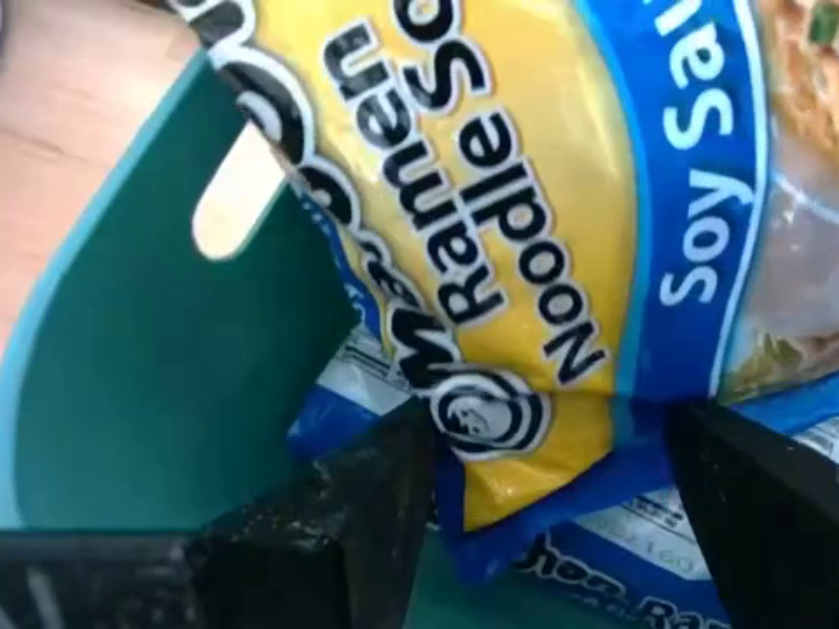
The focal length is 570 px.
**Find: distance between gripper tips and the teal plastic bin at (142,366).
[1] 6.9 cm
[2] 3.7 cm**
1

